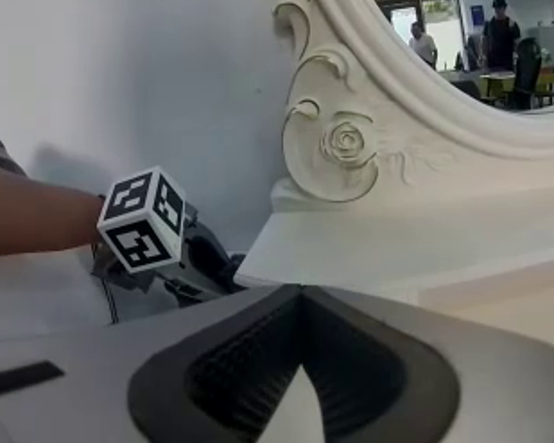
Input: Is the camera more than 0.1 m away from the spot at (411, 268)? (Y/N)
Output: Y
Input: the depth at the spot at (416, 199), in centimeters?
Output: It's 31 cm away.
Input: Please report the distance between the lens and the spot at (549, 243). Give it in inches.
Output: 8 in from the camera.
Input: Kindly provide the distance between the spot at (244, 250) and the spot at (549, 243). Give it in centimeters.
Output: 42 cm or so.
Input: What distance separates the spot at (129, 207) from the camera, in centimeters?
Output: Approximately 24 cm.
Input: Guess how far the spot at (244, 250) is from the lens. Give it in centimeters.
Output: It's about 48 cm away.
